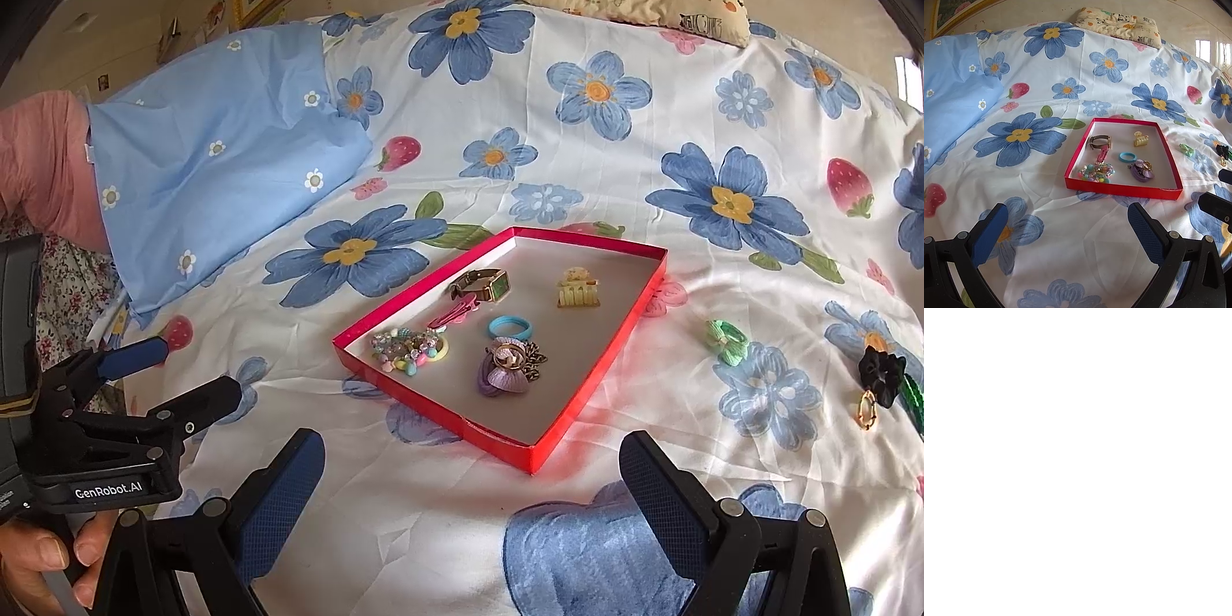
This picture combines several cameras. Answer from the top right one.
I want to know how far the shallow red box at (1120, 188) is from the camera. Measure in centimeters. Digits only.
22.8
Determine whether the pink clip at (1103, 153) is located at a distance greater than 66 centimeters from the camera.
no
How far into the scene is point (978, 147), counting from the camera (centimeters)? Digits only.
36.4
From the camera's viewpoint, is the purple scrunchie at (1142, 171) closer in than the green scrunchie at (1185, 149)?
yes
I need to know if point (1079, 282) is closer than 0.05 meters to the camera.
no
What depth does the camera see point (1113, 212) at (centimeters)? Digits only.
20.5
